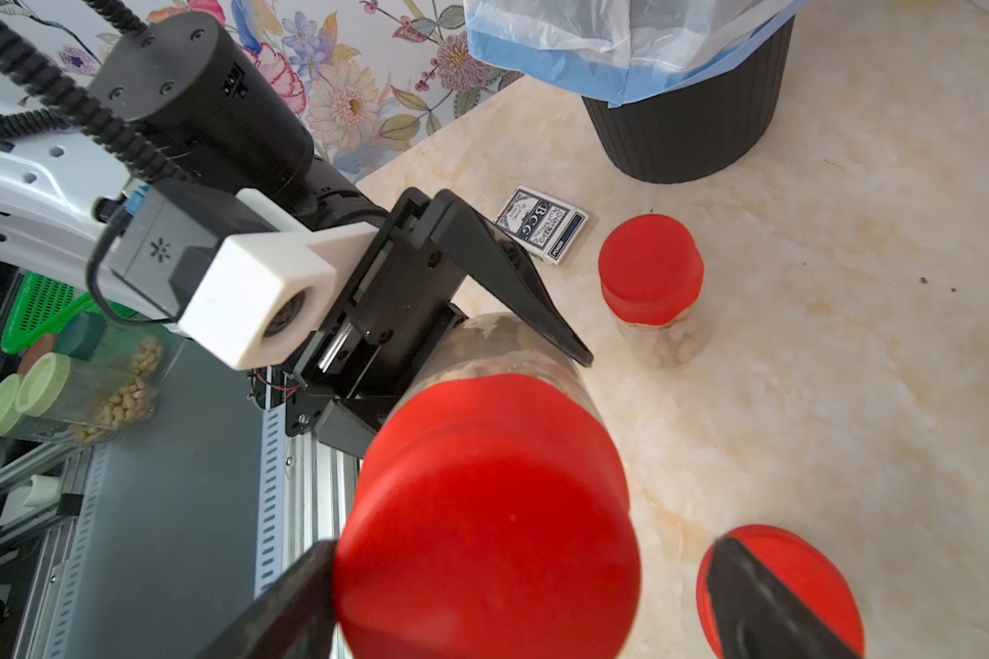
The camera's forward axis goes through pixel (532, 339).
Vector, fingertips to the red lid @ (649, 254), camera axes x right, y down, z forward, centimetres.
[8.4, -9.5, 19.9]
